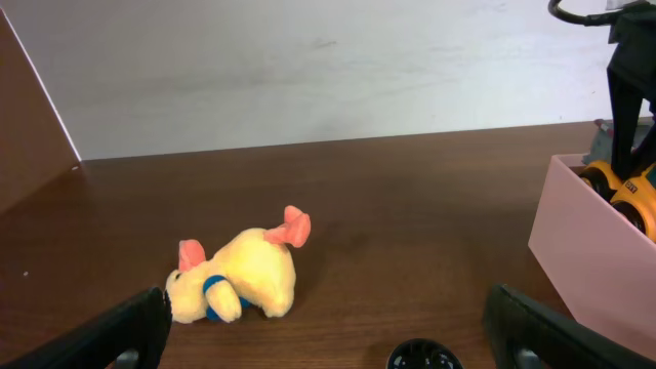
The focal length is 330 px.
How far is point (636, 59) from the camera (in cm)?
19.6
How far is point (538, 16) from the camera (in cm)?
50.9
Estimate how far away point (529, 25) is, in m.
0.52
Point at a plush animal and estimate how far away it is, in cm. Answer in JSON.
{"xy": [247, 277], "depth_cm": 28.3}
